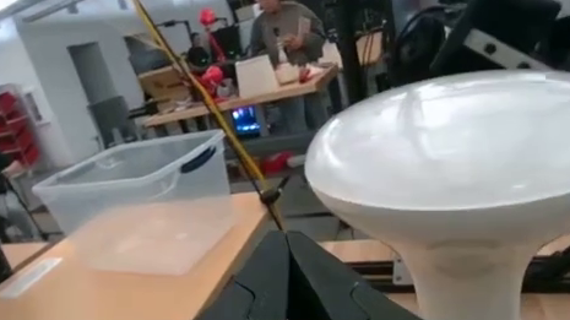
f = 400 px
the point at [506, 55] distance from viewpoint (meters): 0.224
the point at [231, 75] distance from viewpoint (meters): 2.465
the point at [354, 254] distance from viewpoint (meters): 0.813
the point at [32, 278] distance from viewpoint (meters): 1.031
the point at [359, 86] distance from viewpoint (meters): 1.063
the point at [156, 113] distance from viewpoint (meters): 2.617
